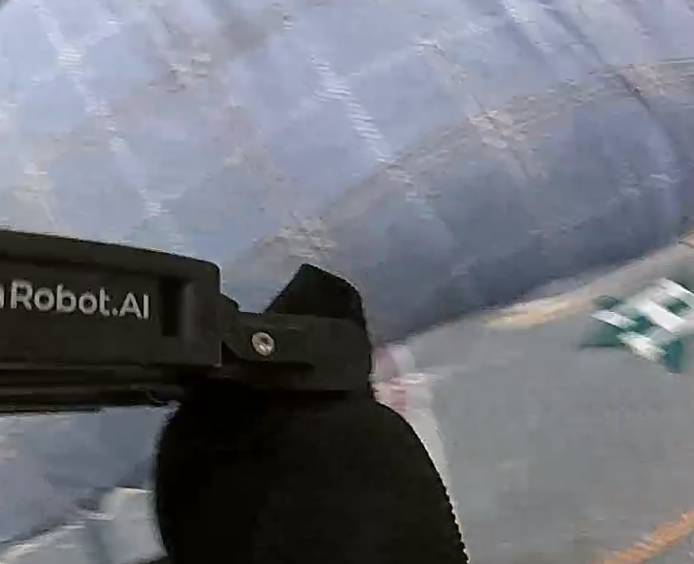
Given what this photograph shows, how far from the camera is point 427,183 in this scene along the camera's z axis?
413 mm

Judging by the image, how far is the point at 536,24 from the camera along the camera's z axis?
0.411m

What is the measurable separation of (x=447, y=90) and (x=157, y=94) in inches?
8.31

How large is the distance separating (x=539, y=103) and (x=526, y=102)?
0.41 inches

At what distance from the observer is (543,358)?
311 millimetres

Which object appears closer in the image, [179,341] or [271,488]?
[179,341]

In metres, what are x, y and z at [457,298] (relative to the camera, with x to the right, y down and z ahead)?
(0.080, 0.010, 0.426)

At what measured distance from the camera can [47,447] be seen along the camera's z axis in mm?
426

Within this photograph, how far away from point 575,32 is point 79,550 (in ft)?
1.784

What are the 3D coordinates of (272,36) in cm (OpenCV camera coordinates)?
(-4.8, -18.9, 41.8)

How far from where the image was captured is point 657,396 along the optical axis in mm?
244

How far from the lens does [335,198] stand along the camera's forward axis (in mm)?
415

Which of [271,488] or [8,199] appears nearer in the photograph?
[271,488]

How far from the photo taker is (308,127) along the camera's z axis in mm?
416

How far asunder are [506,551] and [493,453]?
0.194ft

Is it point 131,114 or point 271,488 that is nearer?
point 271,488

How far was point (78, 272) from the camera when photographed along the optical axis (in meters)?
0.070

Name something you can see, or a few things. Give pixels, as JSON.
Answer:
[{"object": "pants", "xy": [317, 515]}]
